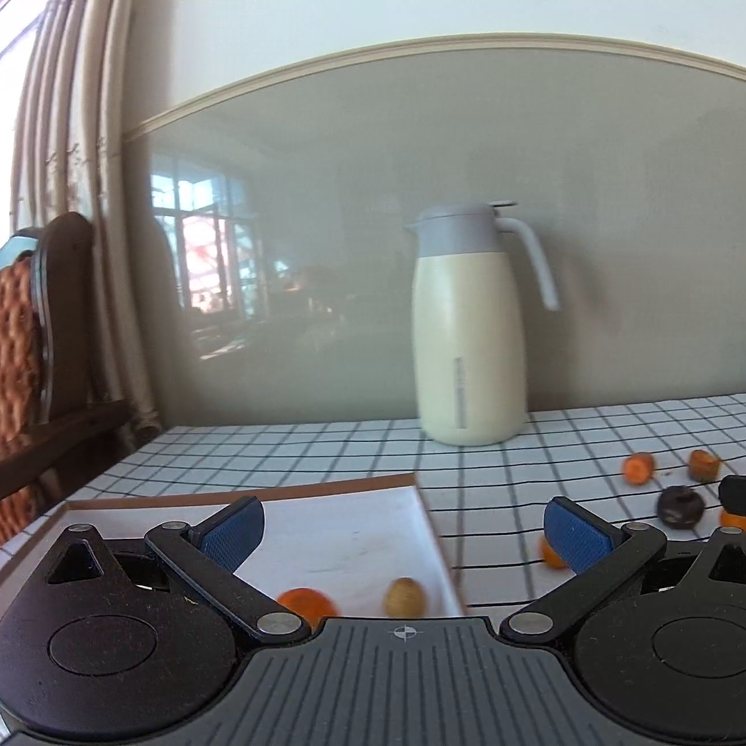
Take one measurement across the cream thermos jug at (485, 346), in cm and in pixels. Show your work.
Real size ≈ 26.8 cm
Edges: (481, 203), (489, 443)
Apparent size = √((489 - 481)² + (443 - 203)²) = 240 px
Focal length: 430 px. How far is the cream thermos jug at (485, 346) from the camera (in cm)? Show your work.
Distance from the camera = focal length × real size / apparent size = 430 × 26.8 / 240 = 48.0 cm
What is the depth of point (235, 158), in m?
0.57
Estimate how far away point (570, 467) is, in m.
0.41
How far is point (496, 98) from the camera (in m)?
0.50
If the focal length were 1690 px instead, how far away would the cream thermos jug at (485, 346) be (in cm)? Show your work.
Distance from the camera = focal length × real size / apparent size = 1690 × 26.8 / 240 = 188.7 cm
